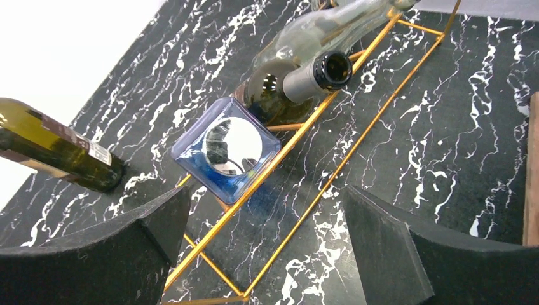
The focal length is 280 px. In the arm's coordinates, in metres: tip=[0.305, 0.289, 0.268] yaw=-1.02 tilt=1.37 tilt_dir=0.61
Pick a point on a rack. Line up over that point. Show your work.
Rack: pixel (199, 248)
Going straight down, the gripper lands at: (312, 255)
Offset right in the image: about -0.054 m
Offset up in the image: about -0.022 m, after correcting for the viewing angle (in raw pixels, the point is above the landing spot)
Image right, in the arm's axes = (cos(yaw), sin(yaw)) = (cos(-1.02), sin(-1.02)) = (0.523, -0.852)
Image up, in the arm's axes = (-sin(yaw), cos(yaw)) = (0.852, 0.523)
Move = offset right * image right + offset up * image up = -0.054 * (0.523, -0.852) + (-0.022) * (0.852, 0.523) = (-0.047, 0.035) m
Target = tip + move = (0.305, 0.289) + (-0.047, 0.035) = (0.258, 0.324) m
Distance to move = sqrt((-0.047)^2 + 0.035^2) = 0.059 m
Lined up already (within 0.02 m)? 0.059 >= 0.02, so no
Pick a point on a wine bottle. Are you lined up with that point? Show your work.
Wine bottle: pixel (42, 145)
Going straight down, the gripper lands at: (312, 255)
Offset right in the image: about -0.338 m
Offset up in the image: about 0.135 m
Image right, in the arm's axes = (cos(yaw), sin(yaw)) = (cos(-1.02), sin(-1.02)) = (0.523, -0.852)
Image up, in the arm's axes = (-sin(yaw), cos(yaw)) = (0.852, 0.523)
Move = offset right * image right + offset up * image up = -0.338 * (0.523, -0.852) + 0.135 * (0.852, 0.523) = (-0.062, 0.359) m
Target = tip + move = (0.305, 0.289) + (-0.062, 0.359) = (0.243, 0.648) m
Distance to move = sqrt((-0.062)^2 + 0.359^2) = 0.364 m
Lined up (within 0.02 m)? 0.364 >= 0.02, so no
